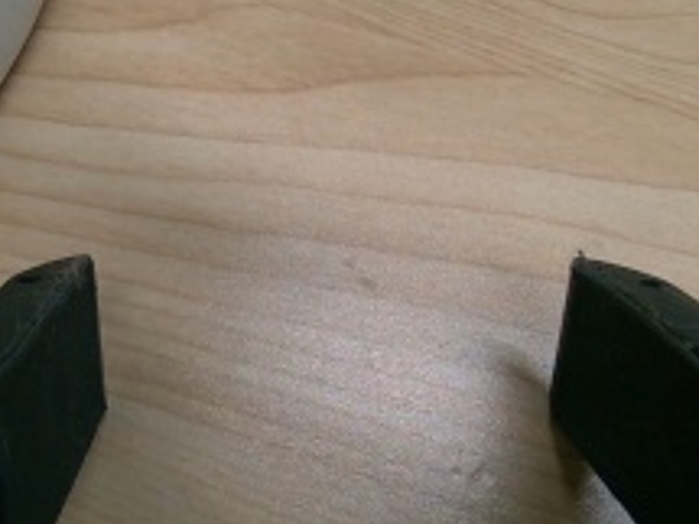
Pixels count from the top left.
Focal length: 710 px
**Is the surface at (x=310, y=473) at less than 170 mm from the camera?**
yes

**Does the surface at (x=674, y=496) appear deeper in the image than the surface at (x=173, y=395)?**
no

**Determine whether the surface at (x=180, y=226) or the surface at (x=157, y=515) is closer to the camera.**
the surface at (x=157, y=515)

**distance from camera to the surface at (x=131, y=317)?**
roughly 108 mm

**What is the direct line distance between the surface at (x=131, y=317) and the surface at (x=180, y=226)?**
roughly 18 mm

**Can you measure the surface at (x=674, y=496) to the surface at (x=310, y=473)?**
roughly 46 mm

